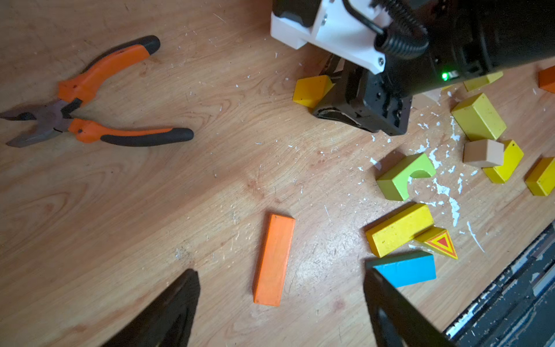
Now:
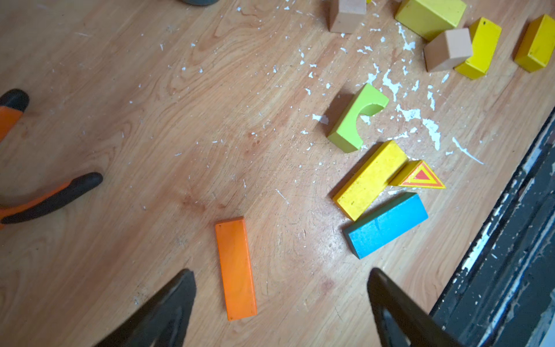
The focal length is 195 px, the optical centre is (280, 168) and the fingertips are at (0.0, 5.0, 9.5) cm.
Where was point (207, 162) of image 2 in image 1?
[278, 160]
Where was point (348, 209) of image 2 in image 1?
[378, 245]
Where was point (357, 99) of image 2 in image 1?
[413, 162]
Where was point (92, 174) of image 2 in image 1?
[189, 130]
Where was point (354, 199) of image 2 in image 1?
[385, 239]
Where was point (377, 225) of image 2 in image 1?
[395, 268]
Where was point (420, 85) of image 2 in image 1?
[455, 170]
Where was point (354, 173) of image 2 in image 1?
[388, 218]
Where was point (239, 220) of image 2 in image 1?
[291, 218]
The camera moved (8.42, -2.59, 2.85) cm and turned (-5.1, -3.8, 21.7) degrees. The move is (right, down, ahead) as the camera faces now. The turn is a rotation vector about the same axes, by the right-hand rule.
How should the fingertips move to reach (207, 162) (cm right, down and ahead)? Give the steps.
Same point in image 1: (278, 160)
Lens distortion: small
With the camera's turn undone = (278, 160) rotated by (5.1, 3.8, -21.7) degrees = (285, 142)
Disparity in x = 285 - 207 = 78 px
Pixels from centre = 285 - 280 = 5 px
Depth = (focal length * move right - pixels from centre * move ahead) / disparity = (195 * 8.42 - 5 * 2.85) / 78 = (1641.9 - 14.25) / 78 = 1627.65 / 78 = 20.9 cm
Right of the camera = (x - centre x) * depth / focal length = (207 - 280) * 20.9 / 195 = -7.8 cm
Down from the camera = (y - centre y) * depth / focal length = (162 - 168) * 20.9 / 195 = -0.6 cm
From the fingertips = (right, down, depth) - fingertips = (-7.8, -0.6, 20.9) - (0.0, 5.0, 9.5) = (-7.8, -5.6, 11.4) cm
If I closed now, would that point be between the fingertips? no
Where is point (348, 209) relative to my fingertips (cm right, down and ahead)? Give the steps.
Same point in image 1: (378, 245)
Lens distortion: small
With the camera's turn undone = (378, 245) rotated by (5.1, 3.8, -21.7) degrees = (411, 184)
Disparity in x = 411 - 348 = 63 px
Pixels from centre = 411 - 280 = 131 px
Depth = (focal length * move right - pixels from centre * move ahead) / disparity = (195 * 8.42 - 131 * 2.85) / 63 = (1641.9 - 373.35) / 63 = 1268.55 / 63 = 20.1 cm
Right of the camera ≈ 7.1 cm
Down from the camera ≈ 4.0 cm
From the fingertips = (right, down, depth) - fingertips = (7.1, 4.0, 20.1) - (0.0, 5.0, 9.5) = (7.1, -1.0, 10.6) cm
If I closed now, would that point be between the fingertips? no
